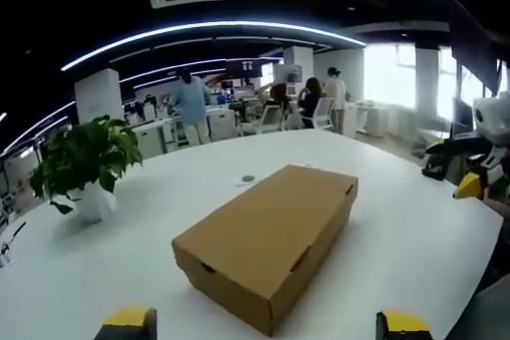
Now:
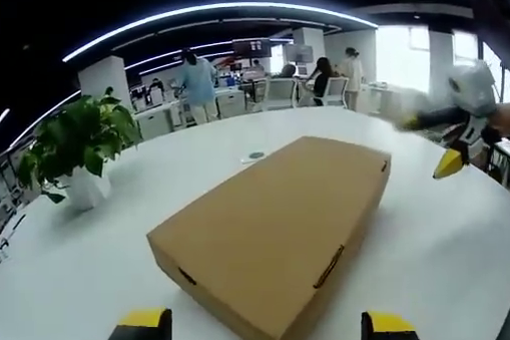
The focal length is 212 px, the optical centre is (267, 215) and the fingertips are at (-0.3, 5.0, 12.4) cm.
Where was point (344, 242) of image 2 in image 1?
[311, 243]
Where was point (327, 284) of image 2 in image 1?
[299, 269]
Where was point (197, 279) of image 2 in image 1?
[217, 267]
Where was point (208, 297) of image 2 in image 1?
[221, 281]
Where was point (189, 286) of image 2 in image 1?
[205, 277]
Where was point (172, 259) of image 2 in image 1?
[196, 256]
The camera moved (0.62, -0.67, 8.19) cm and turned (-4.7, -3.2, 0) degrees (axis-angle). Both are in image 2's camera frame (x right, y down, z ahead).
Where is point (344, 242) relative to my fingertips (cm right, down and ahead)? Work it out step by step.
Match in image 1: (311, 243)
Lens distortion: too large to triangulate
Depth ≈ 14.1 cm
Right of the camera ≈ 5.4 cm
Down from the camera ≈ 1.9 cm
From the fingertips = (right, down, depth) - fingertips = (5.4, 1.9, 14.1) - (-0.3, 5.0, 12.4) = (5.7, -3.1, 1.7) cm
Between the fingers? no
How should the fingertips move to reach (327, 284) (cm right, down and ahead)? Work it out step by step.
Match in image 1: (299, 269)
Lens distortion: small
Without the rotation = (299, 269) rotated by (4.7, 3.2, 0) degrees = (311, 251)
Parallax in y = 251 - 284 = -33 px
Pixels from centre = 251 - 215 = 36 px
Depth = (focal length × move down - pixels from centre × move ahead) / parallax = (212 × (-0.67) - 36 × 8.19) / (-33) = (-142.04 - 294.84) / (-33) = -436.88 / (-33) = 13.2 cm
Right of the camera ≈ 4.0 cm
Down from the camera ≈ 4.6 cm
From the fingertips = (right, down, depth) - fingertips = (4.0, 4.6, 13.2) - (-0.3, 5.0, 12.4) = (4.3, -0.4, 0.8) cm
Between the fingers? maybe
